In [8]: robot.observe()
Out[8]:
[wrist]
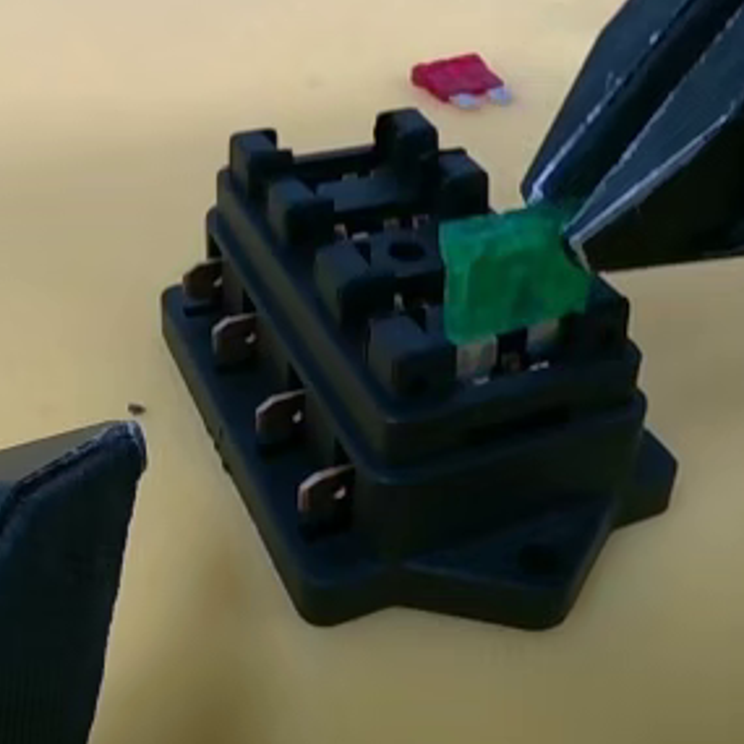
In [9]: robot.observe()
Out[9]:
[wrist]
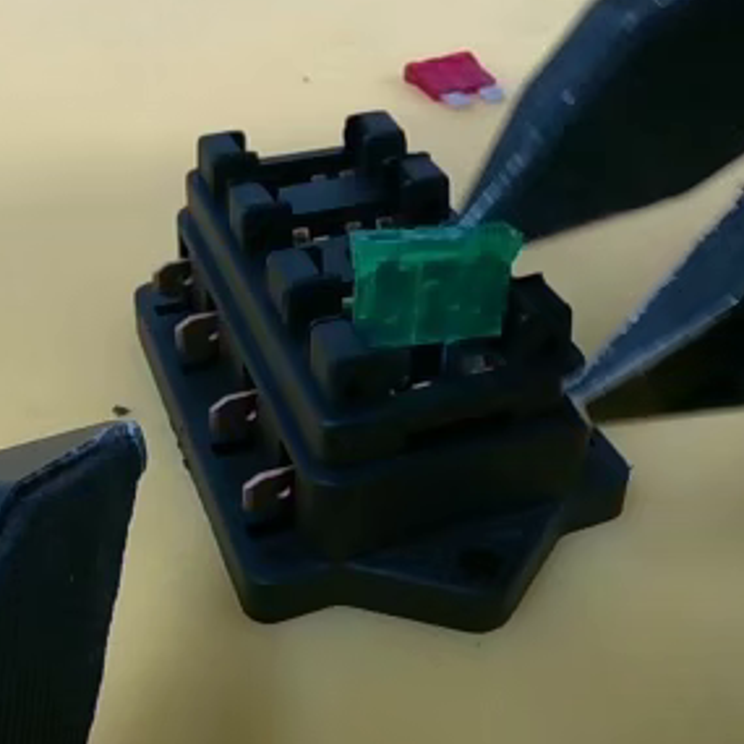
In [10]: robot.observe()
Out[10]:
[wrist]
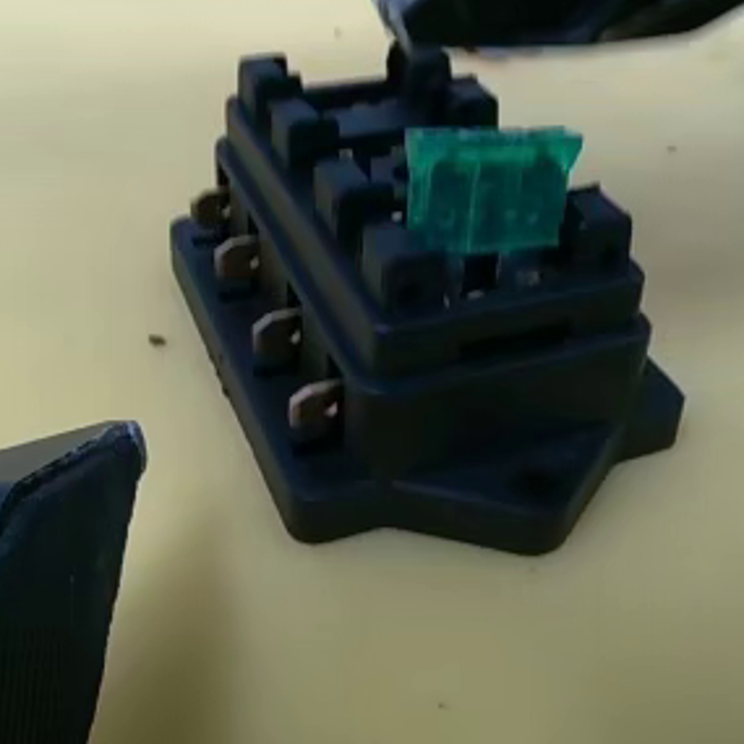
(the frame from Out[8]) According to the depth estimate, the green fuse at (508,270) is 0.105 m from the camera.
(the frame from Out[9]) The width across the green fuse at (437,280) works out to 0.018 m.
